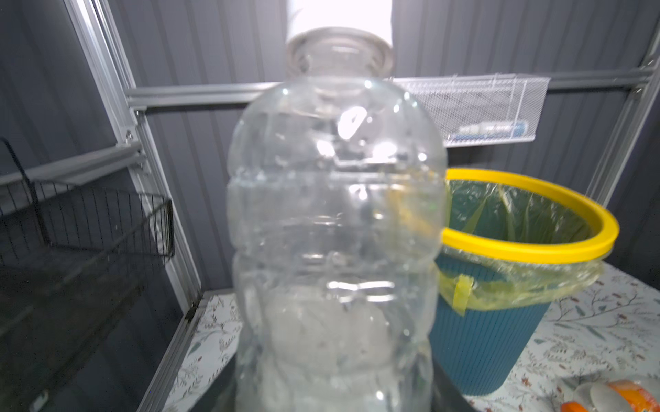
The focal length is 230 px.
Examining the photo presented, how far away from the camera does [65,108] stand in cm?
35.1

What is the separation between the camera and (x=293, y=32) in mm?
67

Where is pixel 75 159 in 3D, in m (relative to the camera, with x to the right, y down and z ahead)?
(-0.394, -0.069, 0.357)

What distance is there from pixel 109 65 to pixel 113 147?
13.4 centimetres

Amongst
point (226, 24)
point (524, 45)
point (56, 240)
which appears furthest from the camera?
point (524, 45)

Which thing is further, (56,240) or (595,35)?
(595,35)

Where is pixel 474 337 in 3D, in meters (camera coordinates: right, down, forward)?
(0.204, 0.173, 0.326)

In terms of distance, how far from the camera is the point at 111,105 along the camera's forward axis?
1.401 feet

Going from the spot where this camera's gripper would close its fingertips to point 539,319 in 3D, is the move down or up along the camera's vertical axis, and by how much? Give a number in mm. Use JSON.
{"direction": "down", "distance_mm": 95}

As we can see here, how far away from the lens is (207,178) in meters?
0.542

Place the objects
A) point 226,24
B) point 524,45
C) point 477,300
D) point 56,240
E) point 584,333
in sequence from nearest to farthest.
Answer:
point 477,300, point 56,240, point 226,24, point 584,333, point 524,45

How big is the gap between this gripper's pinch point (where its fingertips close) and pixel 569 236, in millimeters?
415

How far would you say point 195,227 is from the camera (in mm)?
586

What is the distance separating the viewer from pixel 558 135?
615mm

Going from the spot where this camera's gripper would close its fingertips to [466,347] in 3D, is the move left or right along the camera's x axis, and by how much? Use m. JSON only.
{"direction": "right", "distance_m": 0.201}

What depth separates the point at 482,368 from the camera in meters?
0.353

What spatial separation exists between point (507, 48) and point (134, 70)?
0.778m

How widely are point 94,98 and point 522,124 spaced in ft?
2.615

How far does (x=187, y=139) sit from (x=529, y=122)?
70.7 centimetres

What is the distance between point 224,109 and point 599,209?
2.085 feet

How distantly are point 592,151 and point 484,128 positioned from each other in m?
0.454

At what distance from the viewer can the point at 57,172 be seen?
317 mm

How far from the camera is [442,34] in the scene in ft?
1.597

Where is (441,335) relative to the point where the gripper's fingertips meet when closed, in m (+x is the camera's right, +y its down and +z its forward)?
(0.172, 0.135, 0.263)

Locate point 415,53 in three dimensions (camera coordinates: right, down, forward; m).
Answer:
(0.181, -0.306, 0.495)

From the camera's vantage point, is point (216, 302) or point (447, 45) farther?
point (216, 302)

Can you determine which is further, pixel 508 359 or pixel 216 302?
pixel 216 302
